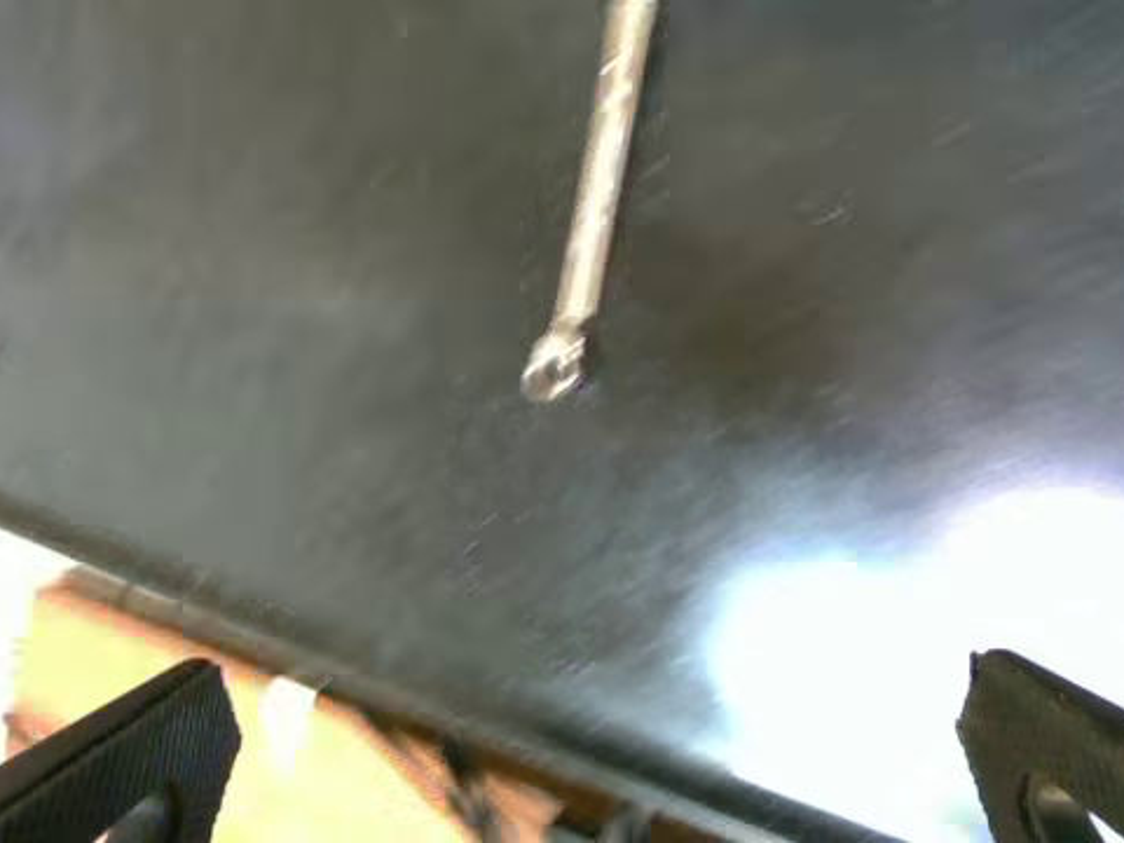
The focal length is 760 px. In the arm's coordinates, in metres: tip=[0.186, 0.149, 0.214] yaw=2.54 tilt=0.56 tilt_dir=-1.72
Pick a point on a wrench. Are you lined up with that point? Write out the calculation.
Wrench: at (593, 200)
Spot straight below the gripper: (753, 533)
Gap right in the image ≈ -0.067 m
Gap up in the image ≈ 0.136 m
Image right, in the arm's axes = (cos(yaw), sin(yaw)) = (cos(2.54), sin(2.54)) = (-0.824, 0.566)
Image up, in the arm's axes = (-sin(yaw), cos(yaw)) = (-0.566, -0.824)
Move = gap right × image right + gap up × image up = -0.067 × (-0.824, 0.566) + 0.136 × (-0.566, -0.824) = (-0.022, -0.150) m
Target = tip + move = (0.186, 0.149) + (-0.022, -0.150) = (0.164, -0.001) m
Length of the move = √((-0.022)² + (-0.150)²) = 0.152 m
Lined up (within 0.02 m)? 0.152 ≥ 0.02, so no
